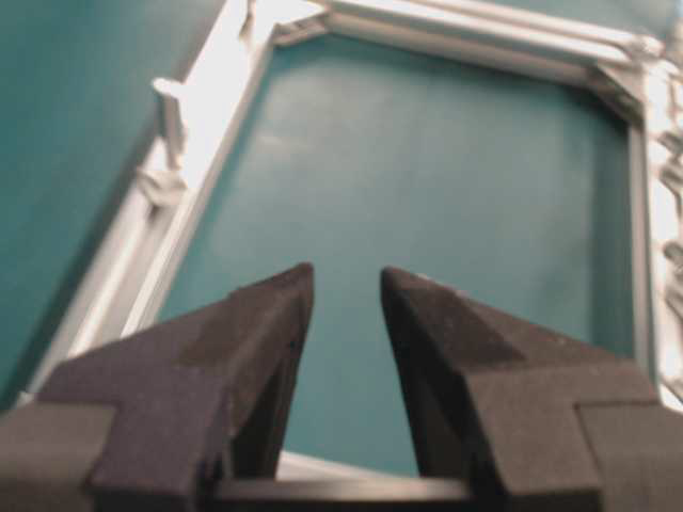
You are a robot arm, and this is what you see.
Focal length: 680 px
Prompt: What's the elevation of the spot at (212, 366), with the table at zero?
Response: 24.5 cm

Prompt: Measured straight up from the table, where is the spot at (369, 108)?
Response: 0.0 cm

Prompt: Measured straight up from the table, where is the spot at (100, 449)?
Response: 25.1 cm

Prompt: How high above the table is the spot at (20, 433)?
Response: 24.9 cm

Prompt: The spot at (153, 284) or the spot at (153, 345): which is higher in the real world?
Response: the spot at (153, 345)

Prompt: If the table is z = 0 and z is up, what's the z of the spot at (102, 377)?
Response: 24.5 cm

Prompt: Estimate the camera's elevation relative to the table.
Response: 30.9 cm

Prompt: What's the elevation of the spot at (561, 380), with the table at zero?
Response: 25.1 cm

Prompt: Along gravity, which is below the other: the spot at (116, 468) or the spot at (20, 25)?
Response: the spot at (20, 25)

